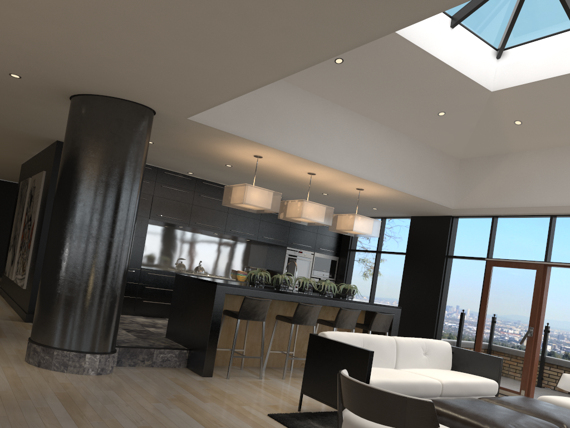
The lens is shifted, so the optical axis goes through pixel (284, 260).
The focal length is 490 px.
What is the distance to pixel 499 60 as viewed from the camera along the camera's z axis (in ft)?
19.9

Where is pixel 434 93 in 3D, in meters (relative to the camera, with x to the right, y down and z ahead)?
(1.88, -2.10, 6.18)

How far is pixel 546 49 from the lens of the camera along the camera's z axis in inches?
220

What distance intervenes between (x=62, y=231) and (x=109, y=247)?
1.64 ft

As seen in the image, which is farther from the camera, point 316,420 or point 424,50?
point 424,50

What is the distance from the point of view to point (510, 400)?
4.32 metres

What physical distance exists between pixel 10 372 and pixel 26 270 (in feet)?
11.9

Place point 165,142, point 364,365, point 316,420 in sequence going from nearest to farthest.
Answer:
point 364,365 < point 316,420 < point 165,142

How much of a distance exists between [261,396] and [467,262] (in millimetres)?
4807

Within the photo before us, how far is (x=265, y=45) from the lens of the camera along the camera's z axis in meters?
3.26

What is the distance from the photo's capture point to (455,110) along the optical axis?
21.5 ft

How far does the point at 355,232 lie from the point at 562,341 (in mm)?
4340

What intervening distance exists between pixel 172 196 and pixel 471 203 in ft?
16.0

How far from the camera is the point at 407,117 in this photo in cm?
671

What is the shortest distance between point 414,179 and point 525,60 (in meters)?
2.12

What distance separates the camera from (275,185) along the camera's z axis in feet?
27.2

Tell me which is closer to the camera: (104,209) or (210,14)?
(210,14)

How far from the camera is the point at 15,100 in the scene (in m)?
5.50

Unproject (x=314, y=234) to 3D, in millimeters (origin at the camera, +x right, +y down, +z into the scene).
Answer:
(609, -557, 10233)

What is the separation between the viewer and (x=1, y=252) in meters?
14.1

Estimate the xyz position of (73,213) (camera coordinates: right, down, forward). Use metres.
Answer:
(-2.08, -0.47, 4.84)

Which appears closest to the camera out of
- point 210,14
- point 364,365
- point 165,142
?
point 210,14

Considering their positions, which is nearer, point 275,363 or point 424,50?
point 424,50
